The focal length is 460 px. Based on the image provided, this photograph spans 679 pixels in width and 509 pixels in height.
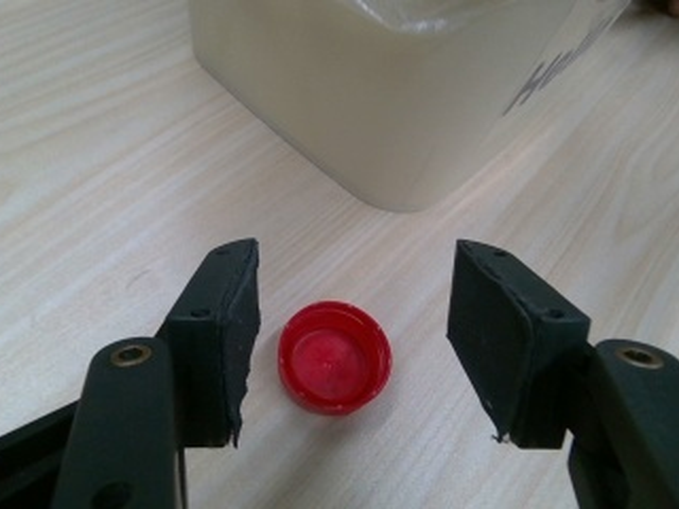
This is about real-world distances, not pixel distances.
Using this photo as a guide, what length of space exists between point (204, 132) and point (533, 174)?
14.4 cm

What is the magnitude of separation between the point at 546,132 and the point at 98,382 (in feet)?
0.743

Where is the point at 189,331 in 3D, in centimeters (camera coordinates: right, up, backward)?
(-2.4, -1.2, -7.2)

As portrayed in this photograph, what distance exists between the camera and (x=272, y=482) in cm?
12.4

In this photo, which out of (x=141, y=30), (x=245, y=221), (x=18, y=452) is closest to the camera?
(x=18, y=452)

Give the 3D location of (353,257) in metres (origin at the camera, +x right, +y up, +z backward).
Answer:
(0.005, -0.001, -0.167)

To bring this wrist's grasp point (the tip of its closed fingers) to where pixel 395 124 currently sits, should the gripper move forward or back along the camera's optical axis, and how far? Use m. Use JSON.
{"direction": "forward", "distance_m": 0.030}

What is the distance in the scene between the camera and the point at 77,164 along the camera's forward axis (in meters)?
0.165

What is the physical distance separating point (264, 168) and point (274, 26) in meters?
0.052

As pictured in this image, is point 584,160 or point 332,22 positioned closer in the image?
point 332,22

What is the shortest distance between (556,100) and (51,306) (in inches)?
9.71

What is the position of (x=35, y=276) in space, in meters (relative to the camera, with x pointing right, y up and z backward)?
(-0.096, -0.007, -0.140)

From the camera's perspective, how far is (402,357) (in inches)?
5.93

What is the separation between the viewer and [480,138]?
0.161 meters

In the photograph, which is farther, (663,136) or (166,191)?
(663,136)

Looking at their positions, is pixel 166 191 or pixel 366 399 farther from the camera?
pixel 166 191

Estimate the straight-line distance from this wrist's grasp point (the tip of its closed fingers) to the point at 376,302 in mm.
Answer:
47

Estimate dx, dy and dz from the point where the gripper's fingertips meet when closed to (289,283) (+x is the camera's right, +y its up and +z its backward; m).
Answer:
(-0.021, -0.002, -0.043)

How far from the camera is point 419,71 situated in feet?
0.404

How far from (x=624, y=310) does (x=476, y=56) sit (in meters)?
0.120

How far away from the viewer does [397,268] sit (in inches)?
6.63

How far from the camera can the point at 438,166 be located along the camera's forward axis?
162 mm

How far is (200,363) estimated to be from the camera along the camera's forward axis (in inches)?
2.91

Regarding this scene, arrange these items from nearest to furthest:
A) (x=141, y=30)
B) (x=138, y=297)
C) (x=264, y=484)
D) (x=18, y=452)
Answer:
(x=18, y=452), (x=264, y=484), (x=138, y=297), (x=141, y=30)

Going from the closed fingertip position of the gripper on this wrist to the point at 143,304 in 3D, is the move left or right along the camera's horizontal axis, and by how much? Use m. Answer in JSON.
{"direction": "left", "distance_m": 0.066}

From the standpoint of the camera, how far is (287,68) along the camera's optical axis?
162mm

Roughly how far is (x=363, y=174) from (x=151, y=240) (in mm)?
79
